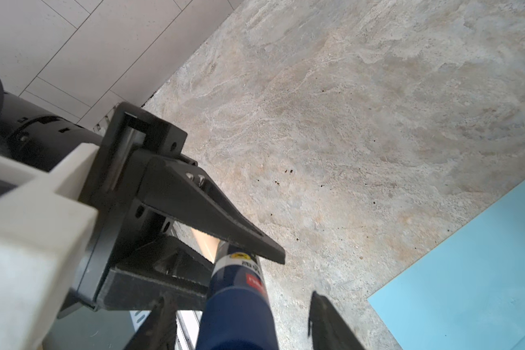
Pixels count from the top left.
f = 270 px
(1) distance from fingertips to the light blue envelope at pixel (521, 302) (cm)?
Solution: 33.1 cm
